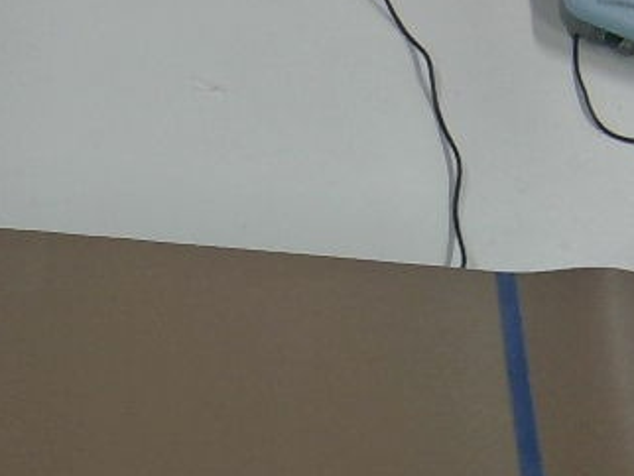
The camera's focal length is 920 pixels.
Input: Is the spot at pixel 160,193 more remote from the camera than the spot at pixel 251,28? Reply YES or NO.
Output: NO
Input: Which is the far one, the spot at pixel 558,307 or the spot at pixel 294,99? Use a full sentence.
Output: Of the pair the spot at pixel 558,307 and the spot at pixel 294,99, the one farther out is the spot at pixel 294,99.
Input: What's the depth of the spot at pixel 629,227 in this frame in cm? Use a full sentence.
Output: In camera coordinates, the spot at pixel 629,227 has a depth of 64.4cm.
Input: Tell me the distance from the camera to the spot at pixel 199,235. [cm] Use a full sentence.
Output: Along the camera's viewing axis, the spot at pixel 199,235 is 59.0cm out.
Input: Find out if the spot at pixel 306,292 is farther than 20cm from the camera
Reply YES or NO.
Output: YES
